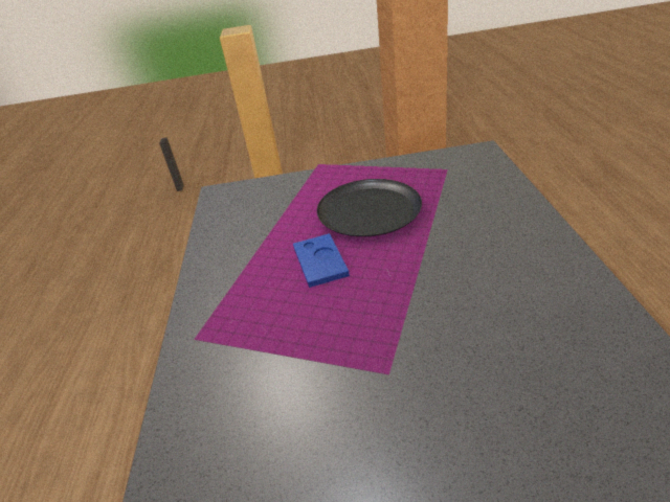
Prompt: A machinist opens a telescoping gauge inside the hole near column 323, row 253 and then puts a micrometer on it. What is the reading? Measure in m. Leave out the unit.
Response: 0.028

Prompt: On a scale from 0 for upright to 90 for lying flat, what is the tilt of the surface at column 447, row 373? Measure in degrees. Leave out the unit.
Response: 90

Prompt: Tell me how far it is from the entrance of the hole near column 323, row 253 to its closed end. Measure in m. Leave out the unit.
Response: 0.004

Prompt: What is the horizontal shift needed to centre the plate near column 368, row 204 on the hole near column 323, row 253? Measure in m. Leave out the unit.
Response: 0.128

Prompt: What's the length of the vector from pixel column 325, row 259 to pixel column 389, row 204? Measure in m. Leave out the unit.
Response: 0.167

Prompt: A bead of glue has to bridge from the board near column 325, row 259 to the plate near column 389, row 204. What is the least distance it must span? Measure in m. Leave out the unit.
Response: 0.006

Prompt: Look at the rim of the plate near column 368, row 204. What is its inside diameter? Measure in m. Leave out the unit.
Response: 0.161

